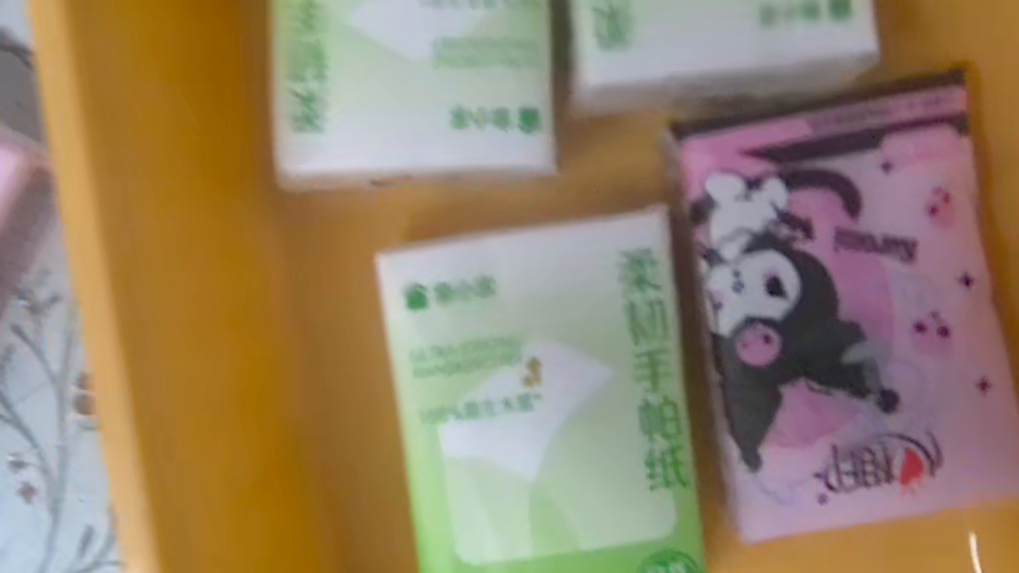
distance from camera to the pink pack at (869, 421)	18 cm.
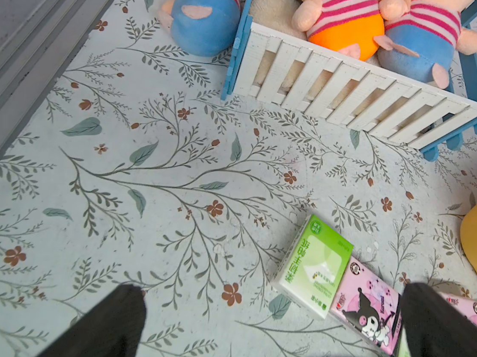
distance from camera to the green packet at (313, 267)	26 cm.
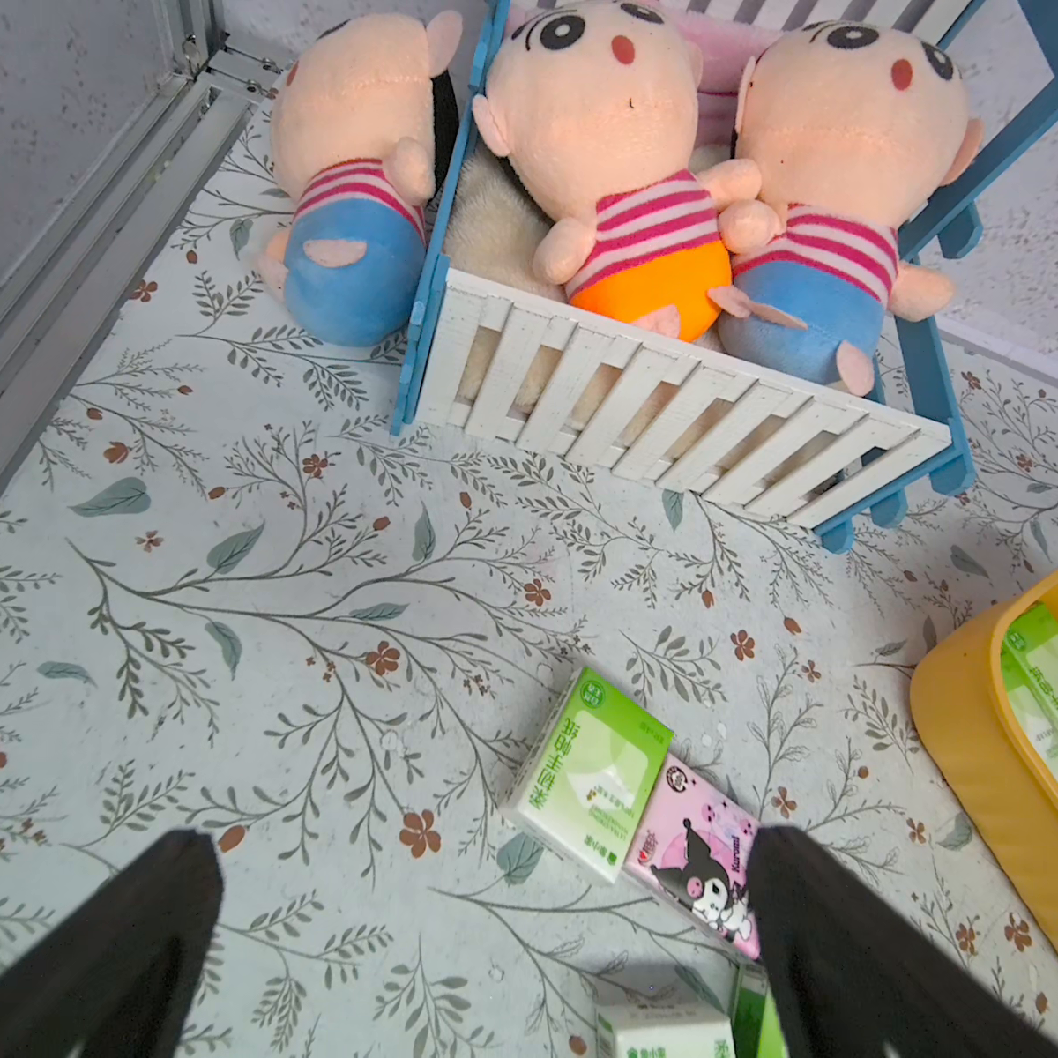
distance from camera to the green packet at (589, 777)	27 cm.
